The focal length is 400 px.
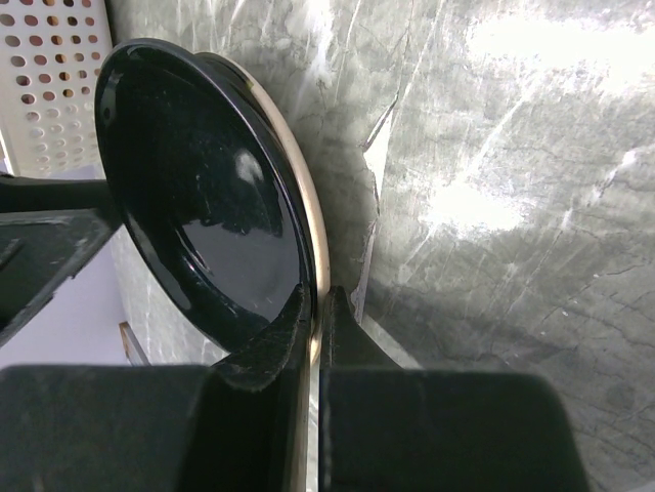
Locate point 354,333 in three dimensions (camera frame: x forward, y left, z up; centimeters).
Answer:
(9.6, -0.5, -2.1)

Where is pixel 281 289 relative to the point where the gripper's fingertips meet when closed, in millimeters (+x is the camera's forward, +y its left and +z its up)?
(28, 18, -2)

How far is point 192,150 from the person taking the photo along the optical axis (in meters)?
0.182

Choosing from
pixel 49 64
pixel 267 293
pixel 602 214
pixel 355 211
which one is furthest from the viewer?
pixel 49 64

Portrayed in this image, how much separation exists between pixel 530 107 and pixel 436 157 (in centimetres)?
2.8

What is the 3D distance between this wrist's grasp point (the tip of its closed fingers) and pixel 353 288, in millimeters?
13

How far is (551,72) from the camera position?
0.268 ft

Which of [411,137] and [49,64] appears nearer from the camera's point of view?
[411,137]

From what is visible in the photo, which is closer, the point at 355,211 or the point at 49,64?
the point at 355,211

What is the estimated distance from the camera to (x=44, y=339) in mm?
610

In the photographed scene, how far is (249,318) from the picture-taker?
0.201m

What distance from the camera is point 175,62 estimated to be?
0.454ft

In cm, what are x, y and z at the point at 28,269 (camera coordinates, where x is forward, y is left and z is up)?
(18.4, 14.2, -1.2)

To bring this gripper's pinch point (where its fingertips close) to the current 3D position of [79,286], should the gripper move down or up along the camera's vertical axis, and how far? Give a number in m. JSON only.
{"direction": "down", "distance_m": 0.046}

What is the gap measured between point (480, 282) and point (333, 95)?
7.6cm

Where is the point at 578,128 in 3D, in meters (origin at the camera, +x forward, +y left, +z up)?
(0.081, -0.049, 0.023)

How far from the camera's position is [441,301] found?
121 millimetres

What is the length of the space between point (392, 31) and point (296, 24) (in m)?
0.046

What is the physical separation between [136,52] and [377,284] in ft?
0.397

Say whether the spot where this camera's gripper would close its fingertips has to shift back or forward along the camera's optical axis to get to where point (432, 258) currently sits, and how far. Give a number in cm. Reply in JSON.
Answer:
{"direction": "back", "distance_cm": 3.0}

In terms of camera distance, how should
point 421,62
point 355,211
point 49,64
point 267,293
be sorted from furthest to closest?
1. point 49,64
2. point 267,293
3. point 355,211
4. point 421,62

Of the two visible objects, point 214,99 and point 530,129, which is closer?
point 530,129

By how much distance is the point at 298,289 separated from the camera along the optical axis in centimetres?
13.4

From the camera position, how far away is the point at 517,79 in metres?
0.087

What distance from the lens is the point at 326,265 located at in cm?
12.8

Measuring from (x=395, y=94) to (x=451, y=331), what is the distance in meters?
0.071

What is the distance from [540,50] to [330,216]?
0.088 metres
